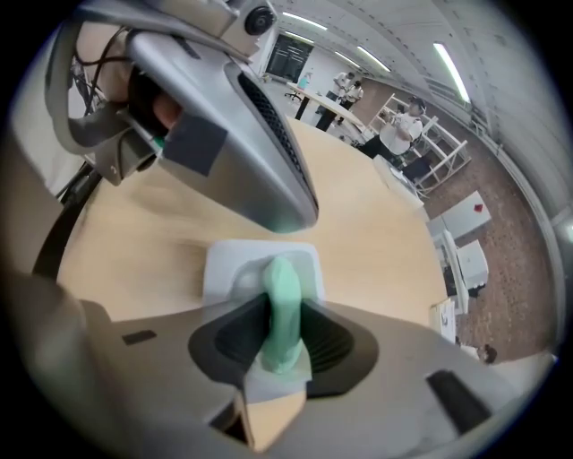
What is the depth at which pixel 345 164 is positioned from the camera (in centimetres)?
35.1

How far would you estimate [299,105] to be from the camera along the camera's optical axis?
3.443 metres

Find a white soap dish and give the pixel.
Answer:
[221,265]

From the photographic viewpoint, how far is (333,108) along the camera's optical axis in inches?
39.34

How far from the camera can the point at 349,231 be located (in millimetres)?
226

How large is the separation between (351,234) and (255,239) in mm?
166

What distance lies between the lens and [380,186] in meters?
0.383

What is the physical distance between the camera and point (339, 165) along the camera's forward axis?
0.335 meters

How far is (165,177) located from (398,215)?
1.860ft

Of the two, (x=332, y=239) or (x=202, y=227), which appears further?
(x=332, y=239)

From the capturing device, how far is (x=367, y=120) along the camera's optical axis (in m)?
3.988

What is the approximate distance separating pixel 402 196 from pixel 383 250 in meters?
0.357

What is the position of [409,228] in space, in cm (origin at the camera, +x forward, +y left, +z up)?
(34.6, -40.2, -0.3)

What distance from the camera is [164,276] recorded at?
104 millimetres

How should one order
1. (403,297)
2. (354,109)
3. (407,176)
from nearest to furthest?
1. (403,297)
2. (407,176)
3. (354,109)

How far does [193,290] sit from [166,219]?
0.090 meters

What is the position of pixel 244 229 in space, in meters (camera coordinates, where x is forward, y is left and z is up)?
(0.161, 0.050, -0.003)

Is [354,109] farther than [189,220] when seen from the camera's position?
Yes
